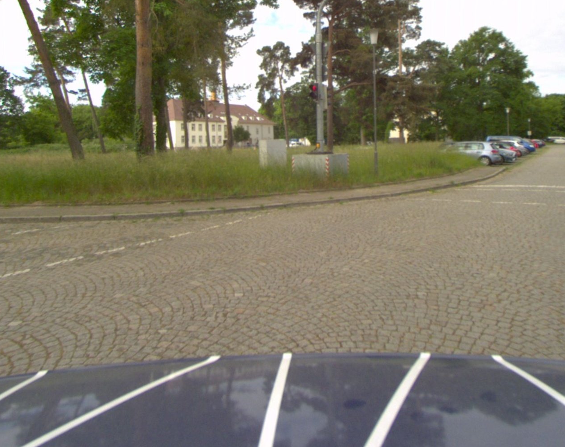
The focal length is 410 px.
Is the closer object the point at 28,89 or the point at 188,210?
the point at 188,210

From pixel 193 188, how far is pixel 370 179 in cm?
595

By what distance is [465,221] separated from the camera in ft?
27.3

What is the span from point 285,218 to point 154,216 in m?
3.17

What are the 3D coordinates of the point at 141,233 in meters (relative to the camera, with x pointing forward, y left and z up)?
(8.65, 2.91, -0.15)

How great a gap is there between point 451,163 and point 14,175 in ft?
56.5

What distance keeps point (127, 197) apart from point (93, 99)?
42122mm

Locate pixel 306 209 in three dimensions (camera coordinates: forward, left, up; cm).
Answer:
(1087, -62, 42)

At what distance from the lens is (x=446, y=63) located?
2568 inches

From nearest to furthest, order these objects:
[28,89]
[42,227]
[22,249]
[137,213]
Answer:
1. [22,249]
2. [42,227]
3. [137,213]
4. [28,89]

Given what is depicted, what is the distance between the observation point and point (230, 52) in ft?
40.2

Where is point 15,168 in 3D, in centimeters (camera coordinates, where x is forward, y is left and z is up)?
(1179, 769, 161)

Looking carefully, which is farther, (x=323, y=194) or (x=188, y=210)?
(x=323, y=194)

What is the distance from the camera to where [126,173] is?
38.9ft

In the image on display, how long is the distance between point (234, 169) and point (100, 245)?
19.6 feet

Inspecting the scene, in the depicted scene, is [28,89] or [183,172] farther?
[28,89]

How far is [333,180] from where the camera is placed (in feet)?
42.2

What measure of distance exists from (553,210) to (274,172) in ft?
24.6

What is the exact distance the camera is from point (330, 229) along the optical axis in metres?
7.89

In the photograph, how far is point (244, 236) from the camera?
7.85m

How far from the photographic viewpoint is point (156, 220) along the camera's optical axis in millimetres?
9600

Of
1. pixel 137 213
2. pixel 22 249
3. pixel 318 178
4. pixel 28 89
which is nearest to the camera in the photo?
pixel 22 249

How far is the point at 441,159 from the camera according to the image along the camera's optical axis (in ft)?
60.9
